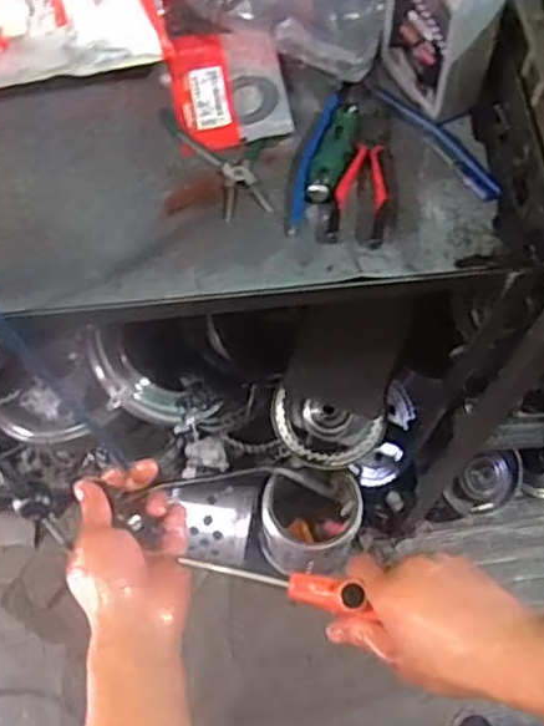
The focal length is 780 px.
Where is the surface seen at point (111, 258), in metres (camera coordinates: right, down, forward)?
(-0.155, -0.101, 0.750)

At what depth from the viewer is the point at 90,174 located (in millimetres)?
801

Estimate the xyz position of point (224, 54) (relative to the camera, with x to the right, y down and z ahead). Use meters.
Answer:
(-0.053, -0.347, 0.872)

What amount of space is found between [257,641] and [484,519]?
18.42 inches

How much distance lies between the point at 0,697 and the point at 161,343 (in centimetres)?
75.6

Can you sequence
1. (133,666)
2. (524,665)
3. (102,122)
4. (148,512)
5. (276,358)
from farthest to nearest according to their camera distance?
(276,358), (102,122), (148,512), (133,666), (524,665)

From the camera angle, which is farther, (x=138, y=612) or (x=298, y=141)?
(x=298, y=141)

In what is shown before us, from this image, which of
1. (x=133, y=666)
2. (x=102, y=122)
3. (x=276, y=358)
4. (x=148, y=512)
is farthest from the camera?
(x=276, y=358)

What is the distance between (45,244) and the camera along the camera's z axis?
761 millimetres

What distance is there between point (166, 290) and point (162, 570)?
282 mm

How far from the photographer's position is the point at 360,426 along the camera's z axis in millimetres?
1058

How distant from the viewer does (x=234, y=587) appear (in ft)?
4.403

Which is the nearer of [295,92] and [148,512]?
[148,512]

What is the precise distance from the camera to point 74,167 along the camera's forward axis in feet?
2.640

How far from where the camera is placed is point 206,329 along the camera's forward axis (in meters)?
1.025

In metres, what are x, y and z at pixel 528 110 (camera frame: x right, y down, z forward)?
(0.246, -0.242, 0.746)

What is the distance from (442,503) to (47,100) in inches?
38.15

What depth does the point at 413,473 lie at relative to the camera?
4.647 feet

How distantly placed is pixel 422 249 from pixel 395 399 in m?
0.432

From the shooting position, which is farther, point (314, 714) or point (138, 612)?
point (314, 714)

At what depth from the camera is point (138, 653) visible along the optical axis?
492mm

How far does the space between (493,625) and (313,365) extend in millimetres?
561

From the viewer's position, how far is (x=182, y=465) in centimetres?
116.1
